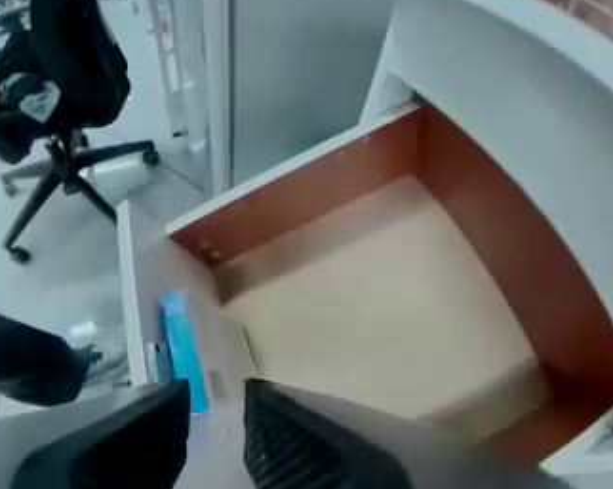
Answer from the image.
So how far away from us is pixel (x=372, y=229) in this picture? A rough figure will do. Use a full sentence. In this image, the depth of pixel (x=372, y=229) is roughly 295 millimetres.
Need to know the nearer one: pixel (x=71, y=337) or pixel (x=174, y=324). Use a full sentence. Looking at pixel (x=71, y=337) and pixel (x=174, y=324), the camera sits closer to pixel (x=174, y=324).
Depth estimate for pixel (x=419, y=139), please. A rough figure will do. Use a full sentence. In this image, the depth of pixel (x=419, y=139) is roughly 273 millimetres.
